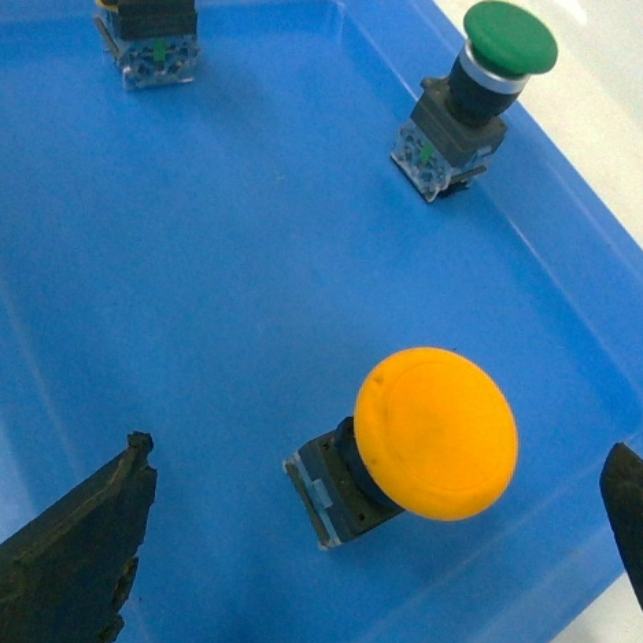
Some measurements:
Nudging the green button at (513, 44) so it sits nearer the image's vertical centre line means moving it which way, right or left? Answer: left
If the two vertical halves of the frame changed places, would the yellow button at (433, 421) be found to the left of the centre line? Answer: yes
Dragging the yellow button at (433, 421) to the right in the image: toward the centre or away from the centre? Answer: away from the centre
